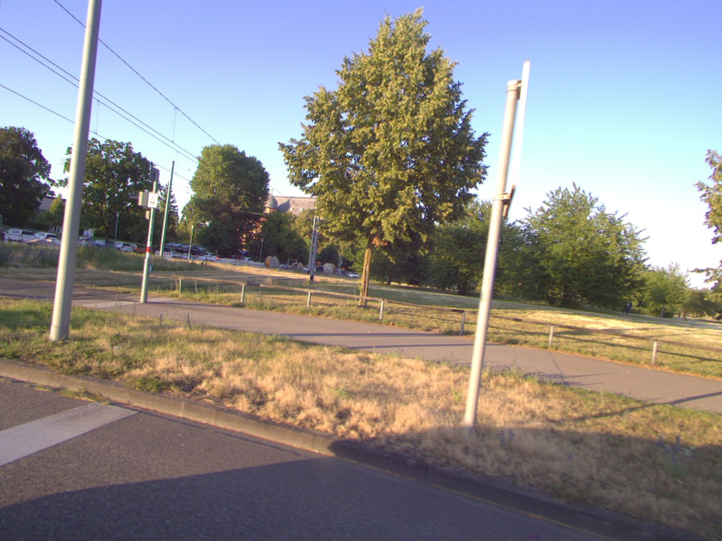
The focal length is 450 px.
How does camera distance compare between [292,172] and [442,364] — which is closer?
[442,364]

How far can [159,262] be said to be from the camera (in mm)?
32142

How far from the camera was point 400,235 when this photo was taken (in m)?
14.9

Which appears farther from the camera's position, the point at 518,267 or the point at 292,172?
the point at 518,267

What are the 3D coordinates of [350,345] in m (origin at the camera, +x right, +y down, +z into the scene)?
(-0.20, 1.47, 9.04)

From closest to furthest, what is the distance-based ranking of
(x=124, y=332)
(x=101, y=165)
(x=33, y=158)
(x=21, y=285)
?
(x=124, y=332)
(x=21, y=285)
(x=101, y=165)
(x=33, y=158)

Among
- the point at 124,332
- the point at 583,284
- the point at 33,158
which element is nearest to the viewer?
the point at 124,332

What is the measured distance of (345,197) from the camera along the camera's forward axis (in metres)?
16.1

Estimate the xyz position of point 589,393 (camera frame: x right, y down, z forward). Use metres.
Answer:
(3.68, 1.92, 7.10)

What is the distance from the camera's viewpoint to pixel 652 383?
8488 millimetres

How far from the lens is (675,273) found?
66444 millimetres

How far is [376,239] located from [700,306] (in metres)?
86.8

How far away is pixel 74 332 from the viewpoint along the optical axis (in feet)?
22.4

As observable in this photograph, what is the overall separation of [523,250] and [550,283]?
4.07m

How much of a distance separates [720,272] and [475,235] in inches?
1236

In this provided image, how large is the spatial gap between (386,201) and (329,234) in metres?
2.14

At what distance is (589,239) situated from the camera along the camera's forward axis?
33959mm

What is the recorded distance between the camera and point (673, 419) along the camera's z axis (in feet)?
20.1

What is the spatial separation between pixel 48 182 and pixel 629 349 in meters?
94.5

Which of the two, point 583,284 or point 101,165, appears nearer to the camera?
point 583,284

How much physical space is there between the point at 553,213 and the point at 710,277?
26.2 m

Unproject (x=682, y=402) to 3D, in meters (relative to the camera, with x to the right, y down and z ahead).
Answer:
(5.32, 2.11, 7.26)

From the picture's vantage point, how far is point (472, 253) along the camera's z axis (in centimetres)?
4196
